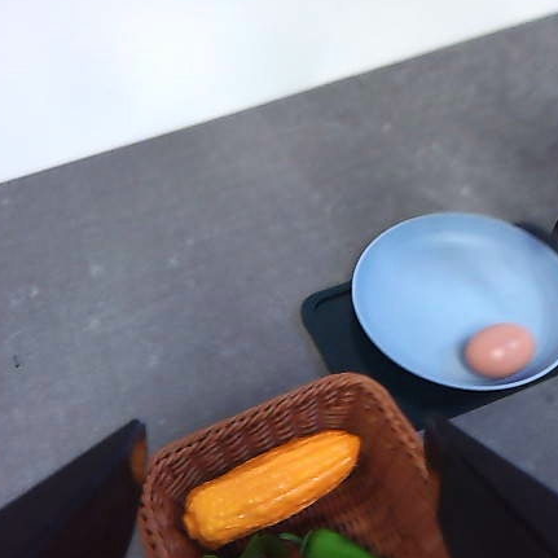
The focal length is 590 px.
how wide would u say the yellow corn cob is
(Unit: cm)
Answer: 4.5 centimetres
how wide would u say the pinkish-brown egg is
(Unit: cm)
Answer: 5.8 centimetres
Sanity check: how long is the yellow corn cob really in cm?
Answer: 13.7 centimetres
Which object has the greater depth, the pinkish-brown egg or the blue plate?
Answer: the blue plate
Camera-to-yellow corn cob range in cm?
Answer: 41.3 centimetres
